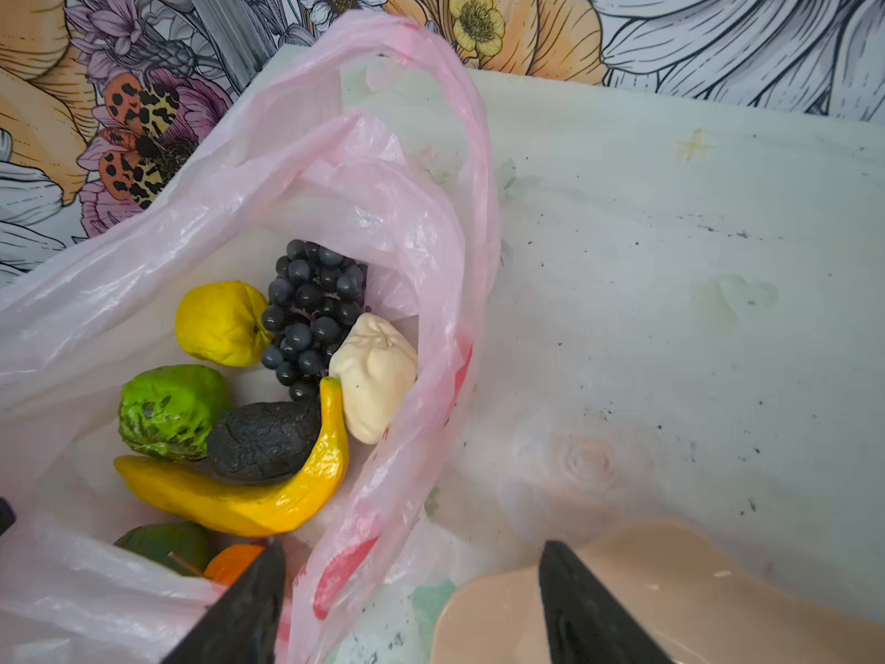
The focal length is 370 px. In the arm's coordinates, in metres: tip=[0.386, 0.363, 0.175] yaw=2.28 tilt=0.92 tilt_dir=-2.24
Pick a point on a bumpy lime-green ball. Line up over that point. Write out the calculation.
Bumpy lime-green ball: at (168, 411)
Going straight down, the gripper lands at: (470, 544)
Error right in the picture ≈ -0.195 m
Error up in the picture ≈ 0.078 m
Picture right, in the arm's axes = (cos(yaw), sin(yaw)) = (cos(2.28), sin(2.28)) = (-0.651, 0.759)
Picture up, in the arm's axes = (-sin(yaw), cos(yaw)) = (-0.759, -0.651)
Move = error right × picture right + error up × picture up = -0.195 × (-0.651, 0.759) + 0.078 × (-0.759, -0.651) = (0.068, -0.199) m
New position = tip + move = (0.386, 0.363) + (0.068, -0.199) = (0.454, 0.164) m
Distance to move = √(0.068² + (-0.199)²) = 0.210 m
Already lined up (within 0.02 m)? 0.210 ≥ 0.02, so no
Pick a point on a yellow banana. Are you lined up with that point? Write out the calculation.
Yellow banana: at (249, 505)
Going straight down, the gripper lands at: (470, 544)
Error right in the picture ≈ -0.143 m
Error up in the picture ≈ 0.022 m
Picture right, in the arm's axes = (cos(yaw), sin(yaw)) = (cos(2.28), sin(2.28)) = (-0.651, 0.759)
Picture up, in the arm's axes = (-sin(yaw), cos(yaw)) = (-0.759, -0.651)
Move = error right × picture right + error up × picture up = -0.143 × (-0.651, 0.759) + 0.022 × (-0.759, -0.651) = (0.076, -0.123) m
New position = tip + move = (0.386, 0.363) + (0.076, -0.123) = (0.462, 0.240) m
Distance to move = √(0.076² + (-0.123)²) = 0.145 m
Lined up (within 0.02 m)? 0.145 ≥ 0.02, so no
